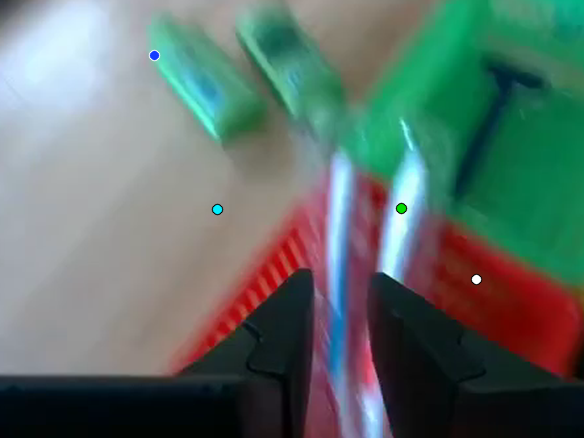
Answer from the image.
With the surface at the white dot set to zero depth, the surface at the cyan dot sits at seventy-five millimetres.
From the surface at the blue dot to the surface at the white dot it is two hundred thirty millimetres.
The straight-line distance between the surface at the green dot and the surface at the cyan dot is one hundred eighteen millimetres.
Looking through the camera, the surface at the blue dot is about two hundred seventy-two millimetres away.
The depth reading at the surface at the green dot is one hundred sixty-three millimetres.
